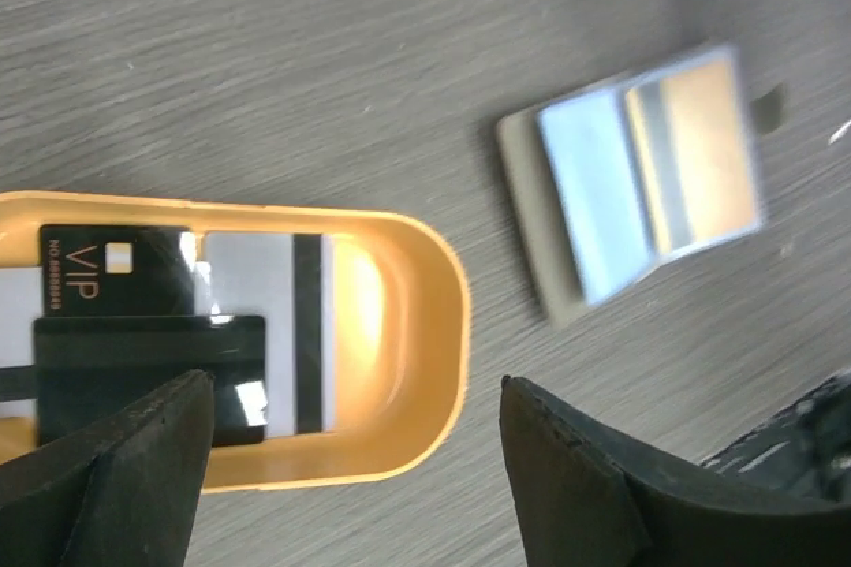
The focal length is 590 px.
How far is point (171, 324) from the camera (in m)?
0.23
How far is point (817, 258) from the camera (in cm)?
37.2
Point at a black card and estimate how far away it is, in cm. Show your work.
Pixel: (116, 272)
Opposite edges: (43, 271), (190, 271)
Apparent size = 190 - 43 = 147 px
Real size ≈ 5.2 cm
Depth = focal length · real size / apparent size = 590 · 5.2 / 147 = 20.9 cm
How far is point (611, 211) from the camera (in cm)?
28.9
